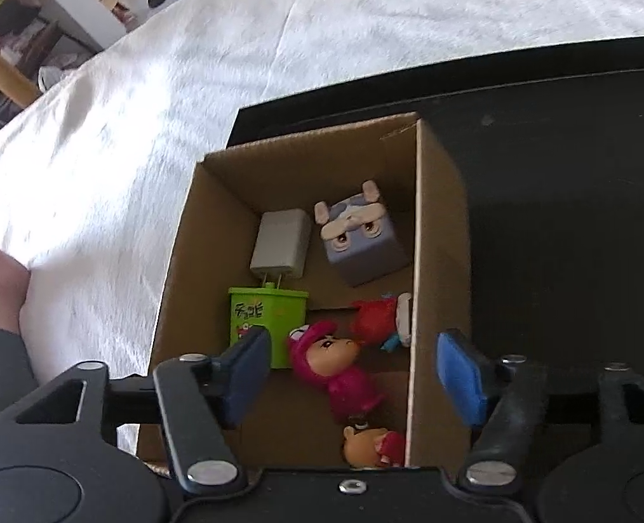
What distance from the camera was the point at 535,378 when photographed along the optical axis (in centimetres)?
8.2

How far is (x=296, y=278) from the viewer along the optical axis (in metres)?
0.319

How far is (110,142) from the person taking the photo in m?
0.576

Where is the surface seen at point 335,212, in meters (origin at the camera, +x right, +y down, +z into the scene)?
(0.008, -0.030, 0.284)

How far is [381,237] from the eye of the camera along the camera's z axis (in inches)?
10.41

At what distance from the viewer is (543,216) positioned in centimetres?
26.9

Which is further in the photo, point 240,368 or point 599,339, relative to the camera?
point 599,339

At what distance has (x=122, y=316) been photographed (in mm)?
411

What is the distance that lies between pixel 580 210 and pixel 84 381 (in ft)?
0.901

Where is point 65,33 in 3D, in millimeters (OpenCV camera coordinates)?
(-1018, -853, 1486)

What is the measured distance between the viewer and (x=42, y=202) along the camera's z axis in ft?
2.043

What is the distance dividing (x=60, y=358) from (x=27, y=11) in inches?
60.37

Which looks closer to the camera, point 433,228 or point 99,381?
point 99,381

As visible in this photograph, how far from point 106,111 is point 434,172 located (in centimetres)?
59.0

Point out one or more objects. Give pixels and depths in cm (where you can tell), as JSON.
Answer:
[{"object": "black tray", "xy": [626, 218], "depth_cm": 24.2}, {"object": "open cardboard box", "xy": [442, 249], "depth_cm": 21.8}, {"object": "smooth white charger", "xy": [280, 243], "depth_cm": 31.8}, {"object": "red toy", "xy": [378, 319], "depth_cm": 26.4}, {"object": "grey cube-shaped animal", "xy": [362, 243], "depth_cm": 26.8}, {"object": "green plastic bin", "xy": [267, 325]}]

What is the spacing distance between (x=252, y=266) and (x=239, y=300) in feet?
0.150

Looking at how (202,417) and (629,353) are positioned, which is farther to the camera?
(629,353)

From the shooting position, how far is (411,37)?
1.285 feet
